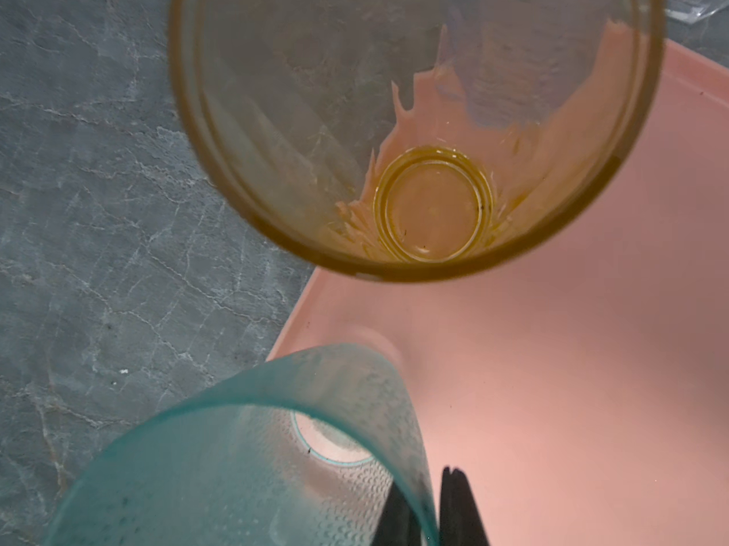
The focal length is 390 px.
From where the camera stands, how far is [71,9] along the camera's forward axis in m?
0.256

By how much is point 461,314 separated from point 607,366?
7.7cm

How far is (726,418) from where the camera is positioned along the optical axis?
6.41 inches

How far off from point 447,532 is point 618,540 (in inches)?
6.56

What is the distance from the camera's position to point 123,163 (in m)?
0.242

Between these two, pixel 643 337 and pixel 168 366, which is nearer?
pixel 643 337

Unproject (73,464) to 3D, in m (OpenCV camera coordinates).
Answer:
(-0.152, 0.096, 0.235)

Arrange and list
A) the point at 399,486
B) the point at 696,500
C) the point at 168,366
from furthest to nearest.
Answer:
the point at 168,366, the point at 696,500, the point at 399,486

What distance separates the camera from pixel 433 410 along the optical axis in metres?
0.193

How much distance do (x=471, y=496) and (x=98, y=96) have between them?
278 millimetres

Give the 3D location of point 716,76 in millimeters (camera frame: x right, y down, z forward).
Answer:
(176, -93, 166)

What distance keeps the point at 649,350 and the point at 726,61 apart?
0.150 meters

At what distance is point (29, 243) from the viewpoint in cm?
25.0

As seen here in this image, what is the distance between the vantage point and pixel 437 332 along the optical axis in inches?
7.71

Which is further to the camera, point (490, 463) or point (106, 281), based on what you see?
point (106, 281)

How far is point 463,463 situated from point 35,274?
253mm

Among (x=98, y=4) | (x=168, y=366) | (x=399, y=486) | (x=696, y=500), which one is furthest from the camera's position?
(x=98, y=4)

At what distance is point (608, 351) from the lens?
0.580 ft

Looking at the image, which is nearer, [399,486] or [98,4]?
[399,486]

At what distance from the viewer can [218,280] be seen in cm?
22.5

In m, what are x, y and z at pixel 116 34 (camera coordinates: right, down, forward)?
(-0.140, -0.130, 0.249)

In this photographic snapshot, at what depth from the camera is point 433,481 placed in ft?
0.626

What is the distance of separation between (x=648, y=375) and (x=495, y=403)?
77 mm
